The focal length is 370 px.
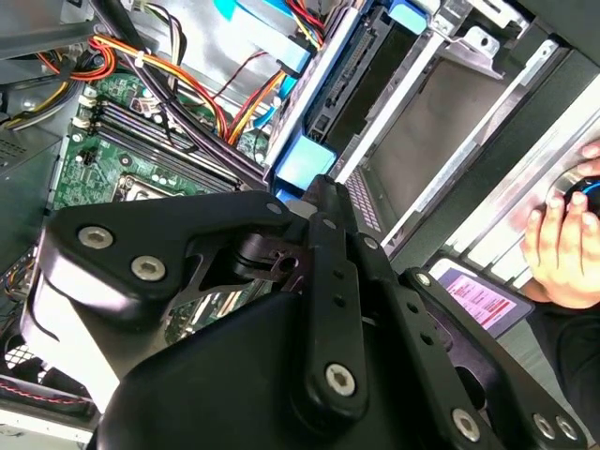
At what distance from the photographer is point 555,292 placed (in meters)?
0.416

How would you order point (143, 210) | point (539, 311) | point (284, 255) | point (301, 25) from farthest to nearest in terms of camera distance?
point (539, 311), point (301, 25), point (284, 255), point (143, 210)

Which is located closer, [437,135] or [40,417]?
[437,135]

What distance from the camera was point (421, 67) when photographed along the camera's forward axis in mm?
175

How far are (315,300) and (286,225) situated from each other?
39 mm

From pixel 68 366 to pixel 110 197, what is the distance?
0.325m

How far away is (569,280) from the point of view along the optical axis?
386 millimetres

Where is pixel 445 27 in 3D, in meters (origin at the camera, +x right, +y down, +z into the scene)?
(0.067, -0.089, 0.168)

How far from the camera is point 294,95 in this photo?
223 mm

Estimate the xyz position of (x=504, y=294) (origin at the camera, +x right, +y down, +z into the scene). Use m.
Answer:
(0.249, 0.087, 0.447)

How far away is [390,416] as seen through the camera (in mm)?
71

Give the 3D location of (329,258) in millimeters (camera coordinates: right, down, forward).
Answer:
(8, 9, 99)

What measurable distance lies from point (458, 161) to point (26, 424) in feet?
1.189

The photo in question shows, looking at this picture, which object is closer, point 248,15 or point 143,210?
point 143,210

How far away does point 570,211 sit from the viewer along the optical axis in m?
0.364

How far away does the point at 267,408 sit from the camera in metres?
0.062

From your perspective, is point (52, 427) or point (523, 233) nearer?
point (52, 427)

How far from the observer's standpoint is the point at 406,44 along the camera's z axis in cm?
17.1

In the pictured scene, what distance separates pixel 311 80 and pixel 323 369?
156mm

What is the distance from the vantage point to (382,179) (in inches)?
12.23

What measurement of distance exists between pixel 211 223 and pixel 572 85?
16.9 cm

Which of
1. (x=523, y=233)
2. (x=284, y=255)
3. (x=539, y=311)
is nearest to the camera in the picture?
(x=284, y=255)

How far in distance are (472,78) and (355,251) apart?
0.577ft
